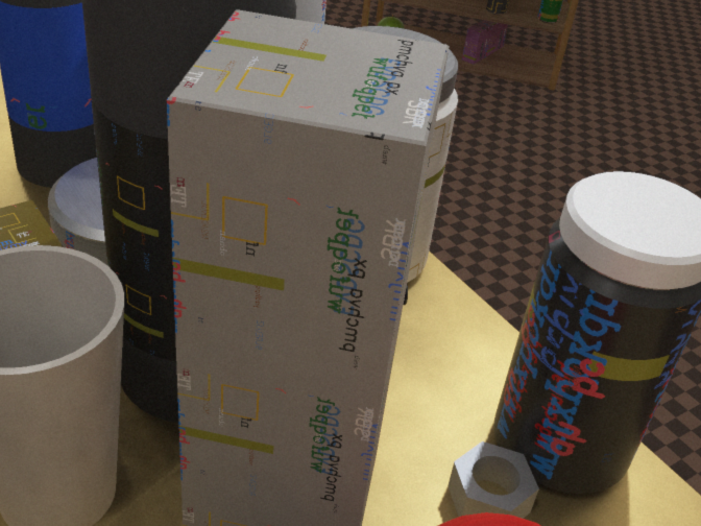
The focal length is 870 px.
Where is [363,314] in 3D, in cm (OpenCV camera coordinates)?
(0.4, 1.5, 26.1)

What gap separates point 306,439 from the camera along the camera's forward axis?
0.984 feet

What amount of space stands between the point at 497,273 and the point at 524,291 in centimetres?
6.5

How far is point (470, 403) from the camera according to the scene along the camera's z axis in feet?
1.40

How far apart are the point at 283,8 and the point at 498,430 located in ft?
0.69

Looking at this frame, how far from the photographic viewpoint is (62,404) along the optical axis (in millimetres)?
293

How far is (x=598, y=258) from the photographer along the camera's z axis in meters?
0.32

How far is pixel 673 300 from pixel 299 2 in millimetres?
267

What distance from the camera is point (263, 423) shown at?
299mm

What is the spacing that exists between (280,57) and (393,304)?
79 mm

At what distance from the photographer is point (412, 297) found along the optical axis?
0.48 meters

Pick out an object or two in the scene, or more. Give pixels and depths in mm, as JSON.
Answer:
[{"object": "cup", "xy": [38, 409], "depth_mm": 289}, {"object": "nut", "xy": [496, 471], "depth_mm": 386}, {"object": "jar", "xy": [606, 327], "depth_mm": 325}, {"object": "box", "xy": [292, 261], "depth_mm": 254}]

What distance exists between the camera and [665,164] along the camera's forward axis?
204.8 cm

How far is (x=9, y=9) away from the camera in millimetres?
466

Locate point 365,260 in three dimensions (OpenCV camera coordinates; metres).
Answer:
(0.004, -0.001, 0.248)
